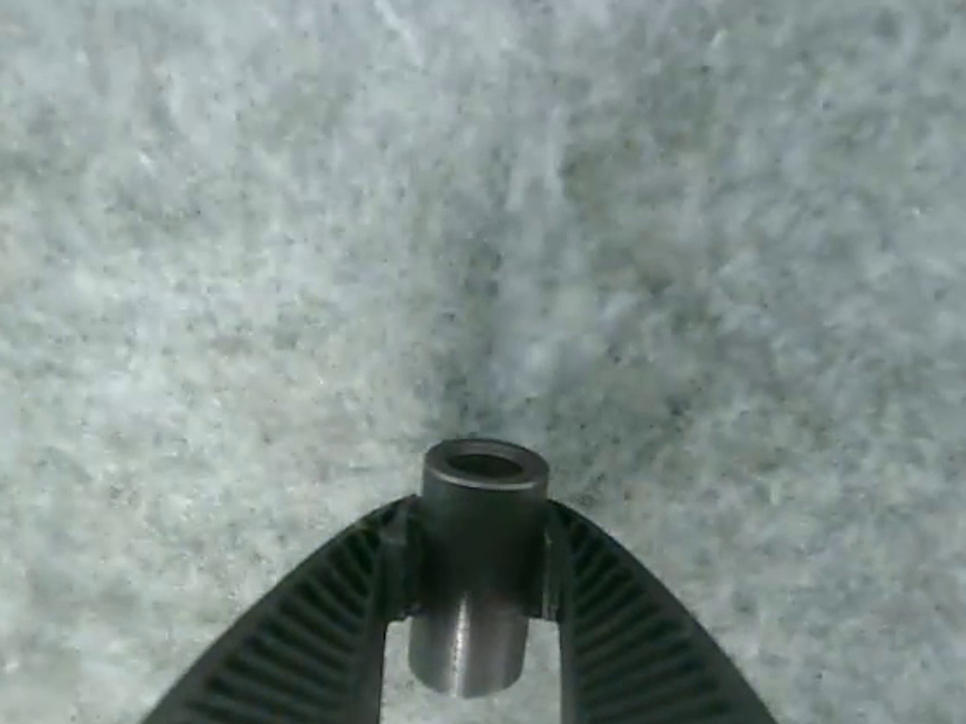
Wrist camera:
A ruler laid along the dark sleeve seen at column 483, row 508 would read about four centimetres.
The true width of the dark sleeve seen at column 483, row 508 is two centimetres.
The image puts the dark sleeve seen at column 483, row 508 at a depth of eleven centimetres.
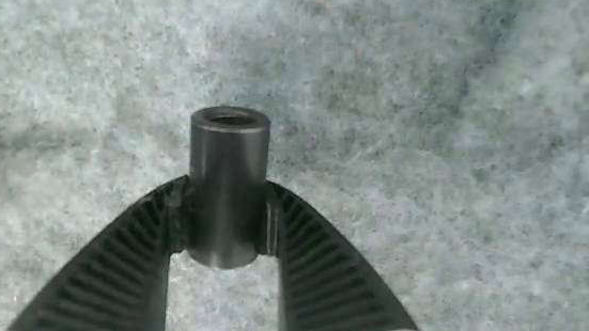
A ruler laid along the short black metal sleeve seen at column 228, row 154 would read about four centimetres.
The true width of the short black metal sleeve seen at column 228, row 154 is two centimetres.
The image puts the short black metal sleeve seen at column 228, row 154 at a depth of eleven centimetres.
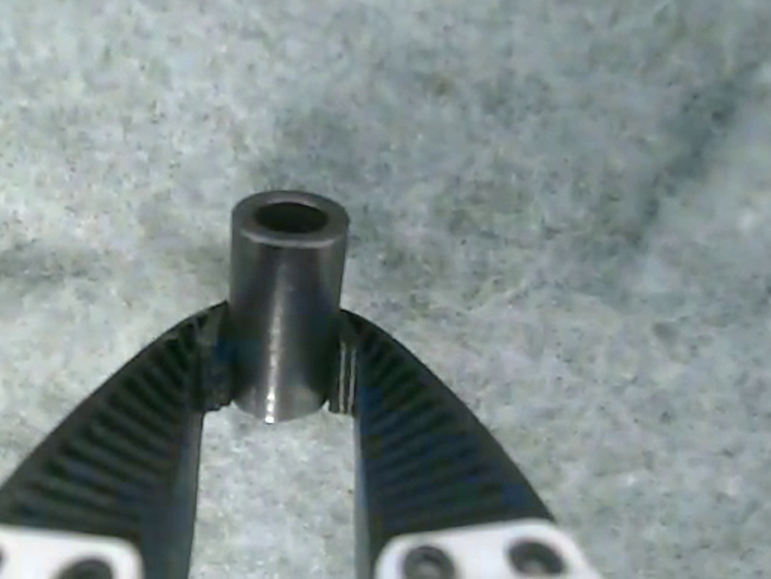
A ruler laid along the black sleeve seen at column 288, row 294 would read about four centimetres.
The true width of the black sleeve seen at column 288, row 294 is two centimetres.
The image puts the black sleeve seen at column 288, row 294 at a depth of eleven centimetres.
